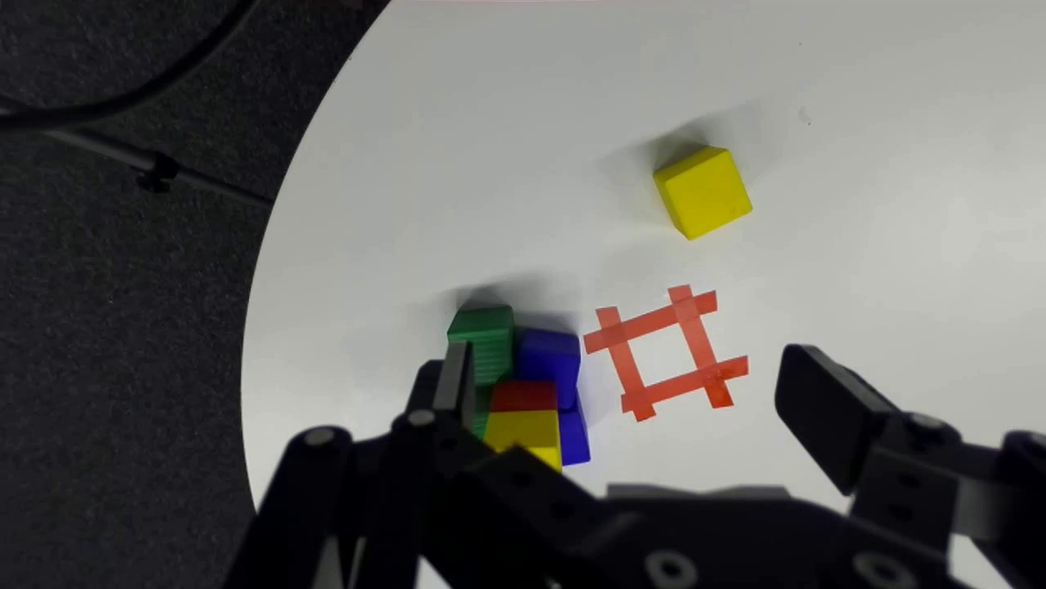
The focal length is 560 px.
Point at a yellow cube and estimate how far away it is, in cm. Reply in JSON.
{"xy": [699, 182], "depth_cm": 40.0}
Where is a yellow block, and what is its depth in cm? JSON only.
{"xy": [528, 428], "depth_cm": 39.1}
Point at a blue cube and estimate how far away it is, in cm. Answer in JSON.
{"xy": [575, 455], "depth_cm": 47.2}
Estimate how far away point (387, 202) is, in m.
0.471
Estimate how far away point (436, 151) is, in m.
0.456
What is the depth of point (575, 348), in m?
0.462
